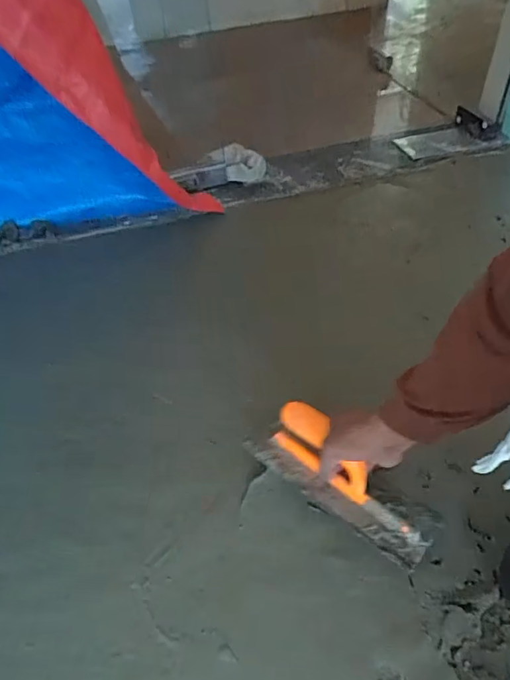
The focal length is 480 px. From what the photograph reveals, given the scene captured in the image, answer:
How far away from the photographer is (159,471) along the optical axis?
707 millimetres

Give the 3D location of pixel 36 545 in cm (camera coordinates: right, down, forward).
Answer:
(-30.3, 28.4, 65.8)

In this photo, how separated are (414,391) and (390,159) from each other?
1038 mm

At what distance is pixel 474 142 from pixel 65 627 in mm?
1510

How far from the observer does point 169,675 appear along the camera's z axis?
0.543 m

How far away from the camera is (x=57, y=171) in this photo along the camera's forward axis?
1162 mm

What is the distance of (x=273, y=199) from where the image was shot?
4.053 ft

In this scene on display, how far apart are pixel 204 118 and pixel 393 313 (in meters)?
1.246

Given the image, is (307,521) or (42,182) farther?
(42,182)

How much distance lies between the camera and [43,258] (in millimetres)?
1135

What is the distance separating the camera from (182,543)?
25.39 inches

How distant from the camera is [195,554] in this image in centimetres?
63.5

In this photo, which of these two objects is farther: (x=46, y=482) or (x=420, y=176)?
(x=420, y=176)

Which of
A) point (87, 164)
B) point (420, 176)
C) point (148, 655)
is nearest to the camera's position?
point (148, 655)

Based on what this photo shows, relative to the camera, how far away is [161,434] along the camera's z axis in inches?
29.25

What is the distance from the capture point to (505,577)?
0.562 meters

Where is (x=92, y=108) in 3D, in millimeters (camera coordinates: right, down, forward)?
(-277, -395, 810)

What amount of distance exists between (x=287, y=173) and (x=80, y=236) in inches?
22.34

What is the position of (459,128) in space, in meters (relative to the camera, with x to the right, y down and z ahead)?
(0.623, -0.646, 1.449)

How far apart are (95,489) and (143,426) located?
0.117m

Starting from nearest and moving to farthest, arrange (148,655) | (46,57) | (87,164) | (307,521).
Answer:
1. (148,655)
2. (307,521)
3. (46,57)
4. (87,164)

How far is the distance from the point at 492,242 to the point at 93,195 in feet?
3.197

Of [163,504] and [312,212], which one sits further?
[312,212]
